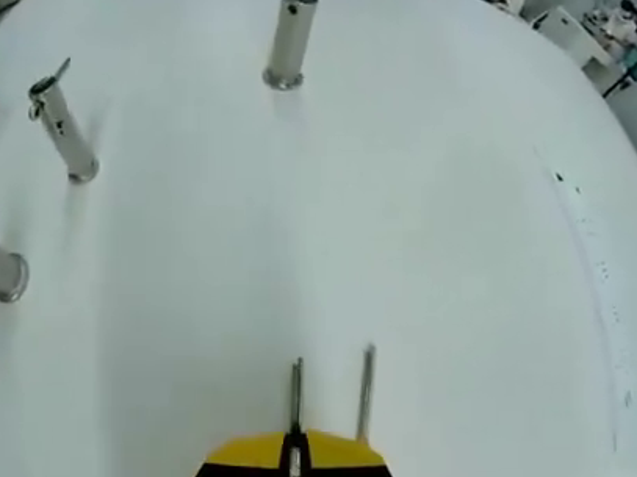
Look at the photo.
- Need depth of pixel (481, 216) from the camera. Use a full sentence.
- Relative to the camera, pixel (481, 216) sits at a depth of 19.6 centimeters.
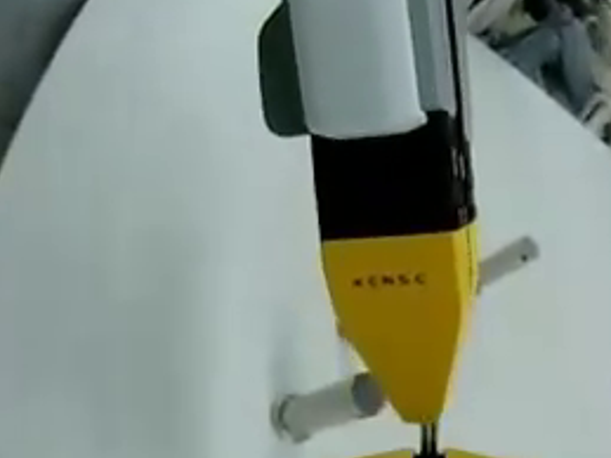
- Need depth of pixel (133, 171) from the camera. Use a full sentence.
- Relative to the camera, pixel (133, 171) sits at a depth of 26.3 centimeters.
